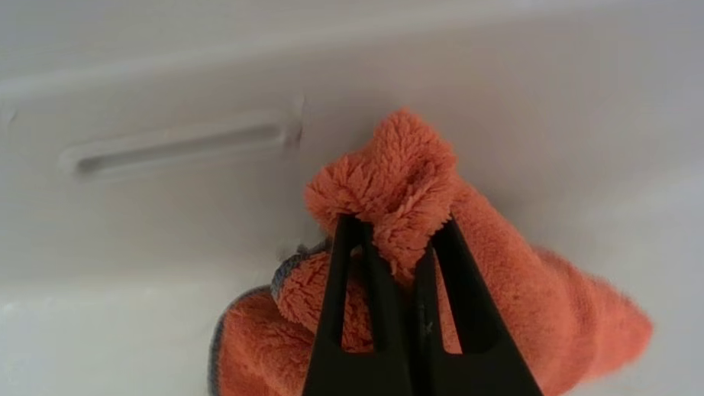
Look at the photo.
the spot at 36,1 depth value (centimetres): 16.8
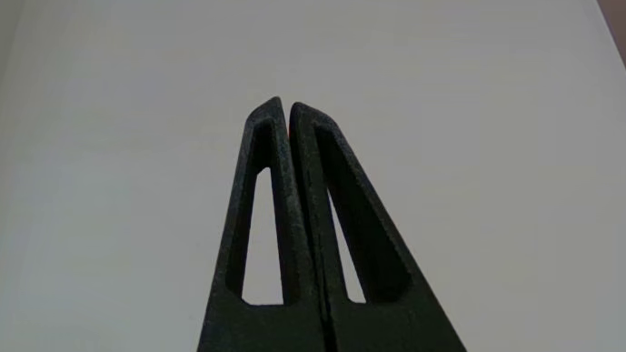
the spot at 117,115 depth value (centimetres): 32.7
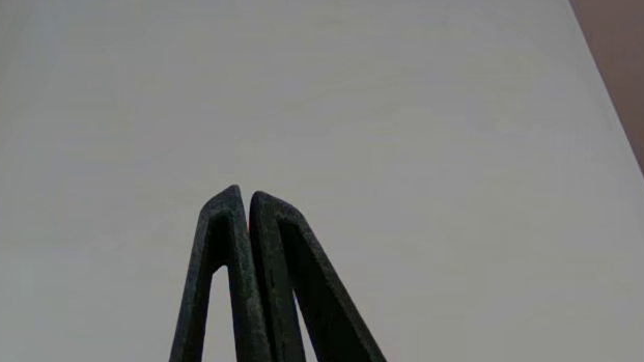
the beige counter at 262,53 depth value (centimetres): 40.9
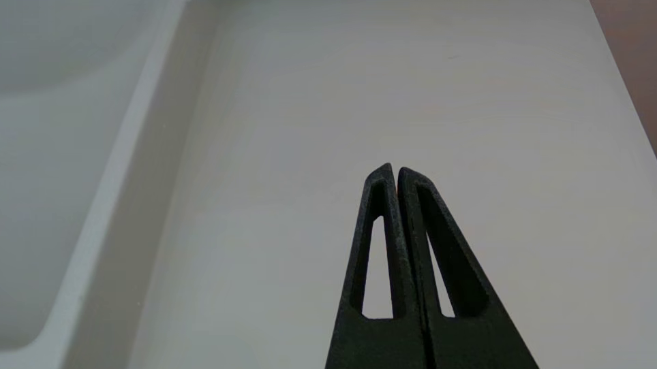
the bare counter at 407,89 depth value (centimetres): 39.0
